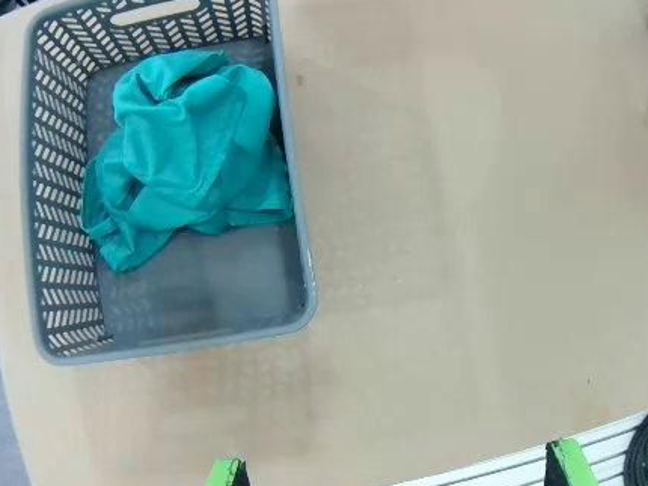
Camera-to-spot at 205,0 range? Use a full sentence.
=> From the viewpoint of this photo, the spot at 205,0 is 0.446 m away.
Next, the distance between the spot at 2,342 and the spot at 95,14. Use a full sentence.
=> The segment joining the spot at 2,342 and the spot at 95,14 has a length of 0.339 m.
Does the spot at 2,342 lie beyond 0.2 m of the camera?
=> Yes
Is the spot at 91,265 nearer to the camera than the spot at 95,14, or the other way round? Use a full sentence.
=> Of the spot at 95,14 and the spot at 91,265, the camera is closer to the spot at 95,14.
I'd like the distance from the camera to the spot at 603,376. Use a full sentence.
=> In this image, the depth of the spot at 603,376 is roughly 0.491 m.
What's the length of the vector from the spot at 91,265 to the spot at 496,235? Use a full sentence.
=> The 3D distance between the spot at 91,265 and the spot at 496,235 comes to 0.391 m.
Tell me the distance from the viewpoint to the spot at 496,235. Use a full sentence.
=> The picture puts the spot at 496,235 at a depth of 0.507 m.
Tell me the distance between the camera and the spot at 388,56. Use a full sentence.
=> The camera's distance to the spot at 388,56 comes out to 0.528 m.
